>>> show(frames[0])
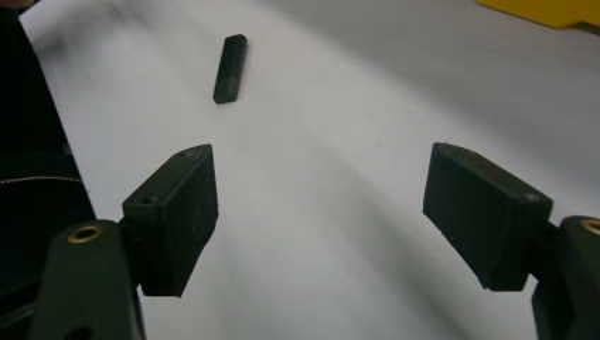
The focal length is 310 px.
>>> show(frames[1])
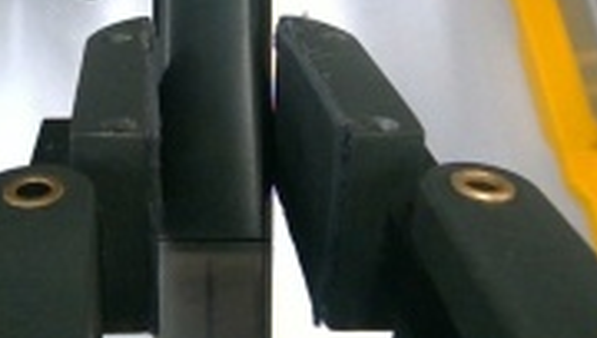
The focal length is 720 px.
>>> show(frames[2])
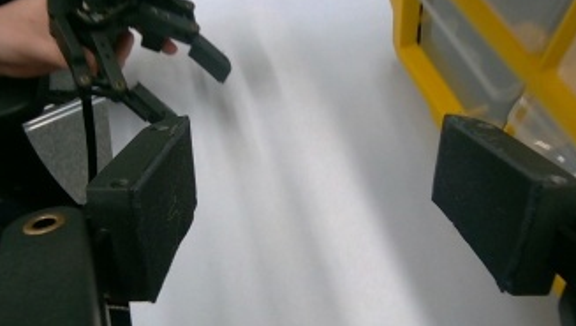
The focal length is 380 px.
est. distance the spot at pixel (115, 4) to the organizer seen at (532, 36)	10.5 inches
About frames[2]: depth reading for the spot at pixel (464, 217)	3.7 inches
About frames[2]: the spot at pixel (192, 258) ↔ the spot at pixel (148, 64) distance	8.9 inches
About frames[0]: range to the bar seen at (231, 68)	8.7 inches
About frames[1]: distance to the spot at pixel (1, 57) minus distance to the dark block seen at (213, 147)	11.6 inches
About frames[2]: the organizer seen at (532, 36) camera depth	7.0 inches
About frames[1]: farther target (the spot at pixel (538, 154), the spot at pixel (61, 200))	The spot at pixel (538, 154)
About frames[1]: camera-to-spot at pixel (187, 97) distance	3.6 inches
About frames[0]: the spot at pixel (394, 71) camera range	7.3 inches
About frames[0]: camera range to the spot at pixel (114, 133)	9.5 inches
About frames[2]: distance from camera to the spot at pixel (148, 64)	16.2 inches
